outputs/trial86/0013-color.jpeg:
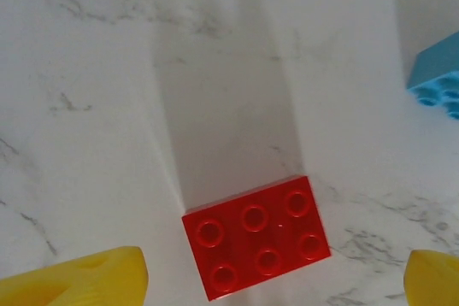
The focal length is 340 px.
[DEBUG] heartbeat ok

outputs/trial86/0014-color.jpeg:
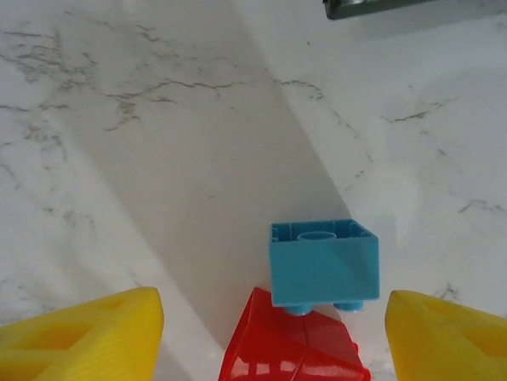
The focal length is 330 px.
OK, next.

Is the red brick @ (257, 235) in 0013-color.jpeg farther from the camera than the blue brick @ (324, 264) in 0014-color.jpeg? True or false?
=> true
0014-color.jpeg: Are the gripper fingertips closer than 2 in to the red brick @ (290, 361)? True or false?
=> true
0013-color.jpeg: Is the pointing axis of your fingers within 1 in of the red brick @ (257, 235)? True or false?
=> true
